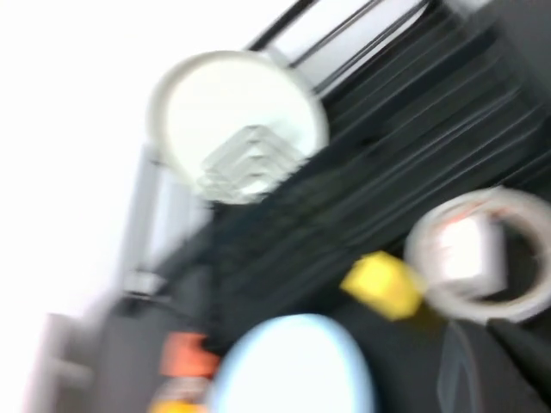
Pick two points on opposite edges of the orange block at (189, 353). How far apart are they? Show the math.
Actual span ≈ 4.6 cm
Edge pixels: (189, 333), (189, 375)
Span in pixels = 375 − 333 = 42 px
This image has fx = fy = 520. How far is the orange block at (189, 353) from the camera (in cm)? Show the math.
Distance from the camera = focal length × actual span / span in pixels = 520 × 4.6 / 42 = 57.0 cm
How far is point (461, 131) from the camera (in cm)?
48.9
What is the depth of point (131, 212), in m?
0.837
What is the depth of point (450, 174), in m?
0.469
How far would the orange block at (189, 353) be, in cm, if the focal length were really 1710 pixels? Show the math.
Distance from the camera = focal length × actual span / span in pixels = 1710 × 4.6 / 42 = 187.3 cm
